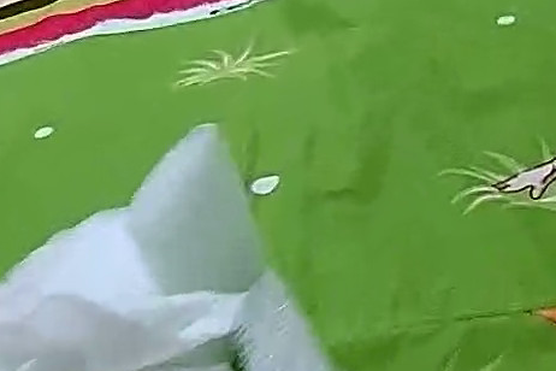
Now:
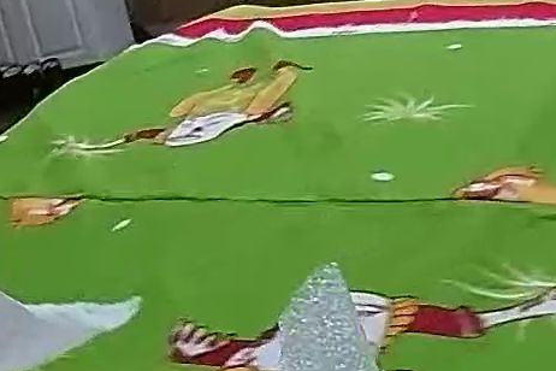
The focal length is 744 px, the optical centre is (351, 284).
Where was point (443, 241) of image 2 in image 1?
out of view
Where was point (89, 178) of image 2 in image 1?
out of view
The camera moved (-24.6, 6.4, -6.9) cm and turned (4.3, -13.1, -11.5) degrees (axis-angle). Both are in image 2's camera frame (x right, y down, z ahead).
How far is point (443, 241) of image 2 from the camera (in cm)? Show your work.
Same point in image 1: out of view, so can't triangulate
Depth: about 33.8 cm
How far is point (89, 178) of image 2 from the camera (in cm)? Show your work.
Same point in image 1: out of view, so can't triangulate
Depth: about 46.2 cm
